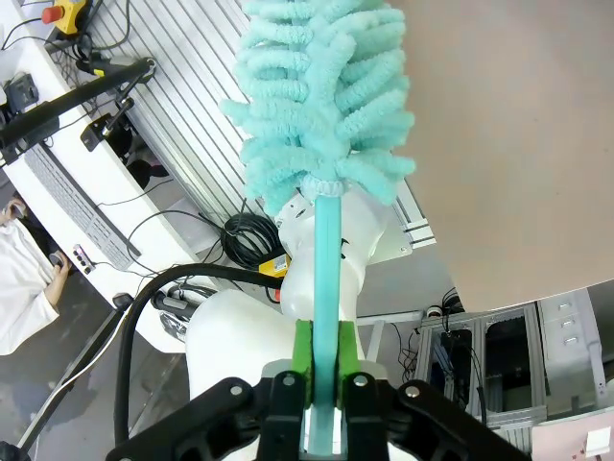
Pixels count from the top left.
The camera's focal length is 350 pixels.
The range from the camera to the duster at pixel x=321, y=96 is 10 centimetres.
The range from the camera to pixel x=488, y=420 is 106 centimetres.
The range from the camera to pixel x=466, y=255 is 45 centimetres.
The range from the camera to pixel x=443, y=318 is 160 centimetres.
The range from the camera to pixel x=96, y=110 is 60 centimetres.
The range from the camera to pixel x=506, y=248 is 42 centimetres.
